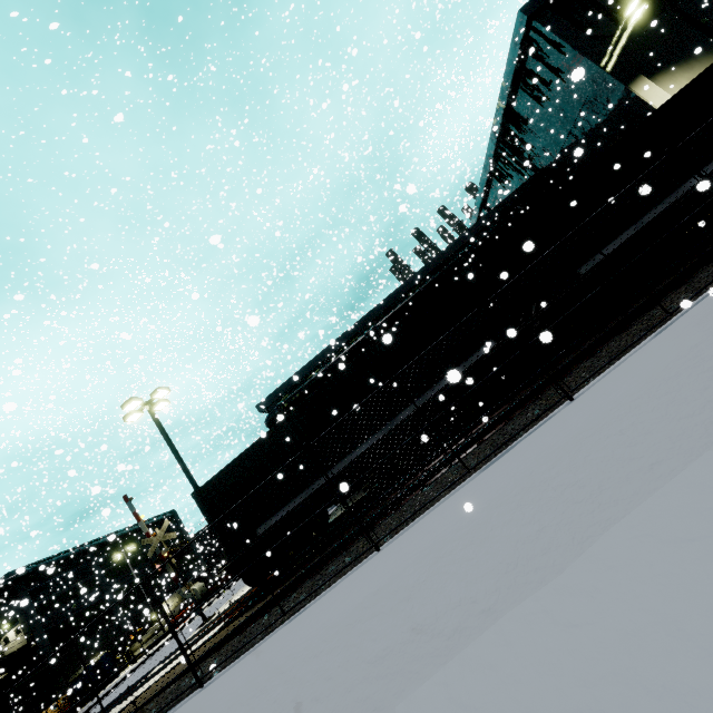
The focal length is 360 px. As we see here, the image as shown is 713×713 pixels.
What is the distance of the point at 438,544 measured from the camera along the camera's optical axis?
14.1 ft

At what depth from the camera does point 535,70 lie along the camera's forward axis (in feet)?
78.0

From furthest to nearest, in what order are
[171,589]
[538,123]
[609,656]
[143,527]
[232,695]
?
[171,589] > [538,123] > [143,527] > [232,695] > [609,656]

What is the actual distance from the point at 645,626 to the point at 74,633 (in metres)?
55.8

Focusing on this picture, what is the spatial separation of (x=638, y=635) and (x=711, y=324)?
463cm

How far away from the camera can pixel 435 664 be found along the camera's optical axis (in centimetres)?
296

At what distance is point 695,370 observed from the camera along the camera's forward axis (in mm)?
3670

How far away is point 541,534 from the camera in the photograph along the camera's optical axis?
3.31 m

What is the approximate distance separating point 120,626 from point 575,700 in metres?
58.1

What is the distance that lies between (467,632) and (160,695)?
8.16 m

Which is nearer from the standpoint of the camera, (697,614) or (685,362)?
(697,614)

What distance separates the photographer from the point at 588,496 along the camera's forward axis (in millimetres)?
3326

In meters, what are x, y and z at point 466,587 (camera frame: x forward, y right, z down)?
(3.41, 1.05, 2.21)

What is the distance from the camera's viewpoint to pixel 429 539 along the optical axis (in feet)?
15.4

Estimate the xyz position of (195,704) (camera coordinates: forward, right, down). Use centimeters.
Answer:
(580, -262, 567)

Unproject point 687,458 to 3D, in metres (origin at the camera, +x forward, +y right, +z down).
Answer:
(2.96, 2.75, 0.84)

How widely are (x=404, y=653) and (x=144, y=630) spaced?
57664 millimetres

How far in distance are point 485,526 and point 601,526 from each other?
1.21 m

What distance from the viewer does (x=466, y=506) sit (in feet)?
10.6

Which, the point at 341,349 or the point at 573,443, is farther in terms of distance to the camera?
the point at 341,349

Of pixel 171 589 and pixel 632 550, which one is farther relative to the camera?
pixel 171 589

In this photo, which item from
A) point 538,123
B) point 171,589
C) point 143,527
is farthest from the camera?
point 171,589

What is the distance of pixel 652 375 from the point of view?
418 cm
